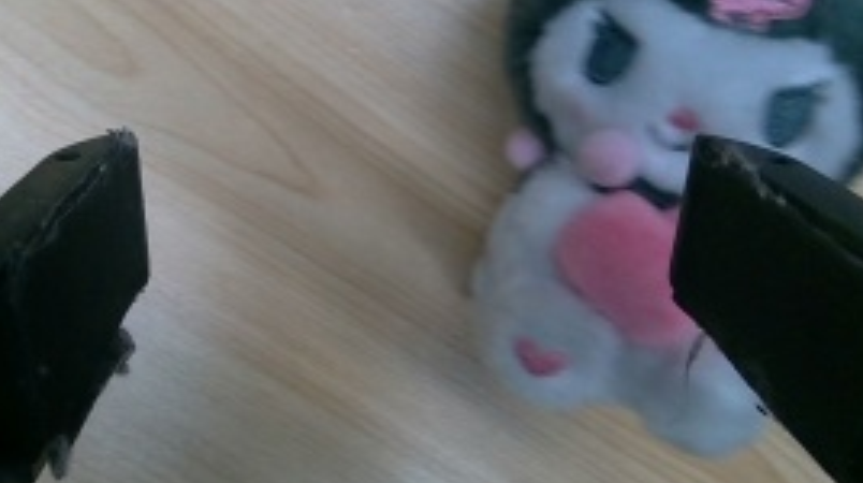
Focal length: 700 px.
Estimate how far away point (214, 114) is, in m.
0.16
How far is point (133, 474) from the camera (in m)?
0.16
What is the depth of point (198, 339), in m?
0.16
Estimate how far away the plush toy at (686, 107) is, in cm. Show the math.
Real span ≈ 6.3 cm
Edges: (509, 26), (846, 180)
Apparent span = sqrt((846 - 509)^2 + (180 - 26)^2) = 371 px
Distance from the camera = focal length * real span / apparent span = 700 * 6.3 / 371 = 11.9 cm
